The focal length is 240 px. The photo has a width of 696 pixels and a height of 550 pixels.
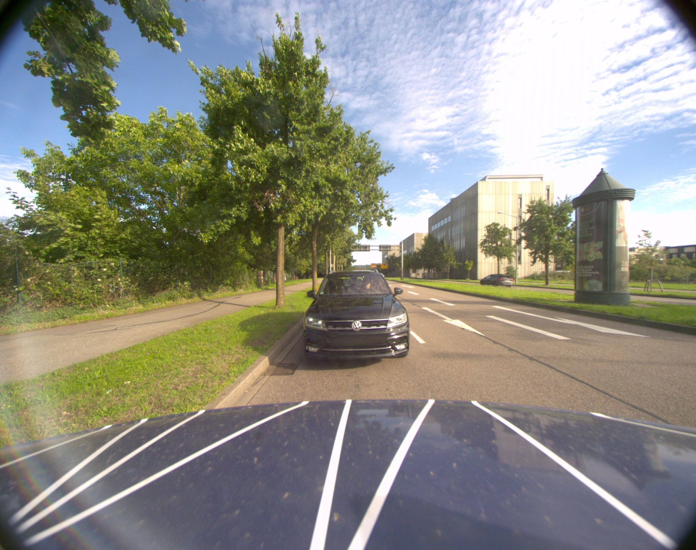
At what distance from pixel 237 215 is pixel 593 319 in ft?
37.9

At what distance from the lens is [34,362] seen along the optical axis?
169 inches

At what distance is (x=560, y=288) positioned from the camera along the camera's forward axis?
25469 millimetres

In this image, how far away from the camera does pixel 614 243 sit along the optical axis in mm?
9080

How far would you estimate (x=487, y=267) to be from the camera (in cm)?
5794

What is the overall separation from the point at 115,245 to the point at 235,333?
8859mm

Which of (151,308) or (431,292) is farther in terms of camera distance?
(431,292)

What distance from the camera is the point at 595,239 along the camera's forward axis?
942 centimetres

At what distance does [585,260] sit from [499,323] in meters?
5.62

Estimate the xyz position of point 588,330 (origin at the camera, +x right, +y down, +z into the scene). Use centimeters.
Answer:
(641, 141, 655)

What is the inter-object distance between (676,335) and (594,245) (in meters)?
4.89

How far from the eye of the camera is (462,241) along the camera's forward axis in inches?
2635

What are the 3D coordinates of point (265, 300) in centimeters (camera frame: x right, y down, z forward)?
(-494, 135, 1440)

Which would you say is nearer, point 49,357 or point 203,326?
point 49,357

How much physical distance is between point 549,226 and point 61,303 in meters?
36.9

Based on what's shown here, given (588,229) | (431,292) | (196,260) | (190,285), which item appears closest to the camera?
(588,229)

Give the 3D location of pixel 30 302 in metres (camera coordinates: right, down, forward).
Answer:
(-8.00, 0.61, 6.14)

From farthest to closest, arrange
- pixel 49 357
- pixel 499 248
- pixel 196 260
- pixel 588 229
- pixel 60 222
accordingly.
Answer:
1. pixel 499 248
2. pixel 196 260
3. pixel 588 229
4. pixel 60 222
5. pixel 49 357

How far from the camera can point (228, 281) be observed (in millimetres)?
15559

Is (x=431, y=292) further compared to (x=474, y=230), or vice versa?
(x=474, y=230)

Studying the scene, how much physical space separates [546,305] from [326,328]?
33.3 ft

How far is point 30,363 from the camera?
425 centimetres

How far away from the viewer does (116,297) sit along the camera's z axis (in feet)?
28.5
